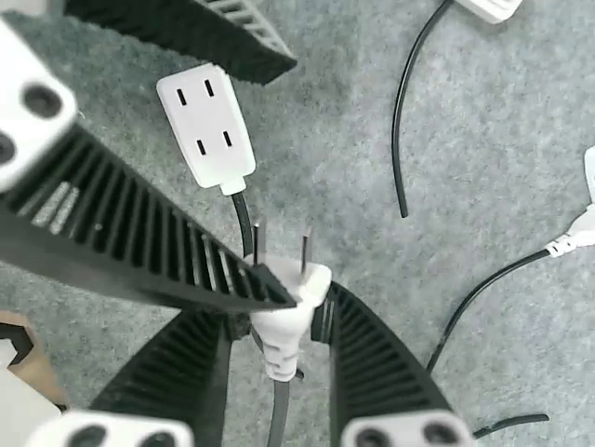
If the camera were focused on the white two-prong plug, would switching to the outlet socket mean focusing nearer?
No.
Suppose a sound pulse were emitted from the camera. Which would it hit later, the outlet socket or the white two-prong plug?
The outlet socket.
Viewed from the camera, which direction does the outlet socket move if it trades places with the white two-prong plug: left or right?
Right.
The outlet socket would end up on which side, left or right, if the picture were turned through 360°?
Left.
